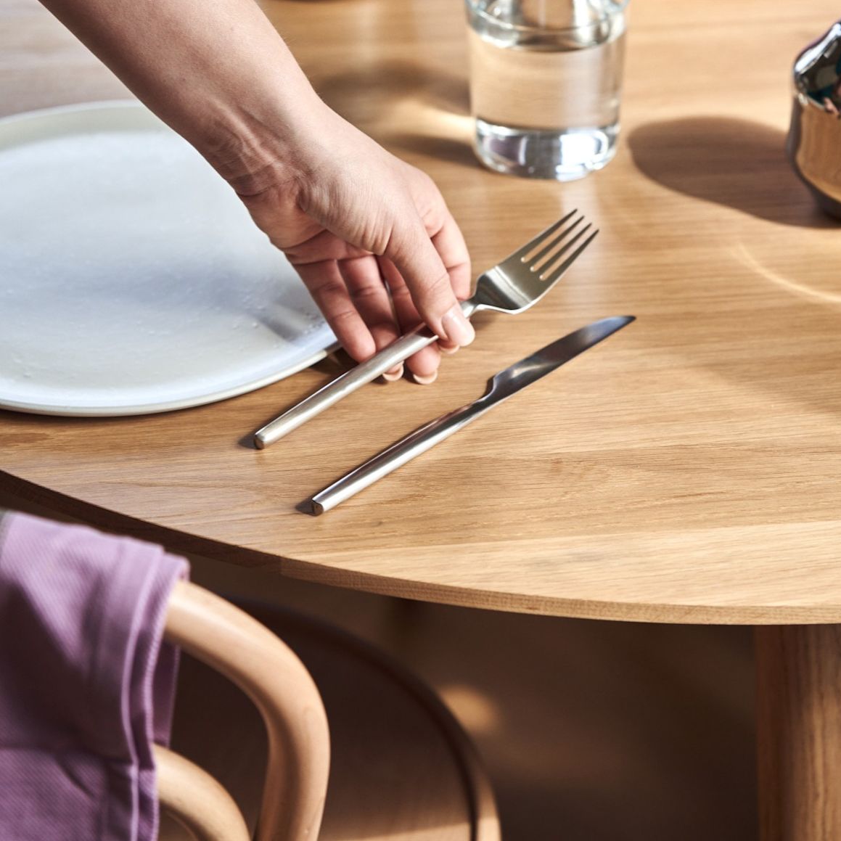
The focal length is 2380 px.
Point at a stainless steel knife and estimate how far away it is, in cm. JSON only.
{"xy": [468, 412], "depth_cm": 100.8}
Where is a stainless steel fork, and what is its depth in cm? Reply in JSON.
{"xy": [487, 295], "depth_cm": 106.8}
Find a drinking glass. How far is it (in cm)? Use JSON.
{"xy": [546, 61], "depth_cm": 114.5}
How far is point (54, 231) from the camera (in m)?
1.115
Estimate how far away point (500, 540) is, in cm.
95.1
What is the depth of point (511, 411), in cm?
101.7
